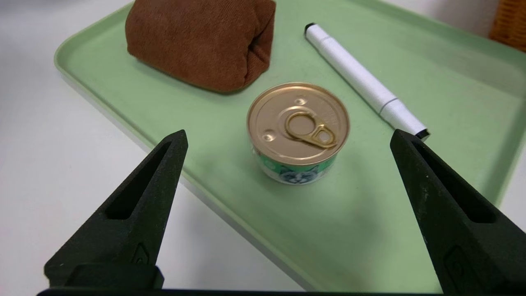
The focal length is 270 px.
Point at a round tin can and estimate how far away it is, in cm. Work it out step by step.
Location: (298, 124)
Opposite edges: (268, 175), (319, 87)
Apparent size = √((319 − 268)² + (175 − 87)²) = 102 px
True size ≈ 7.1 cm
Distance = focal length × true size ÷ apparent size = 270 × 7.1 ÷ 102 = 18.8 cm
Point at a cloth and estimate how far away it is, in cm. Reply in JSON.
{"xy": [201, 39], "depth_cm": 20.4}
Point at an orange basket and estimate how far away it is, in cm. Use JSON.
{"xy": [508, 31], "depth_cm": 23.1}
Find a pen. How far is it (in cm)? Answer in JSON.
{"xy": [379, 97], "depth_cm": 20.9}
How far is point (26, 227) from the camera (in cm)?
18.4
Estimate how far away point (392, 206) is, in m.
0.178
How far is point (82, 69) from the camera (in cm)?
26.3
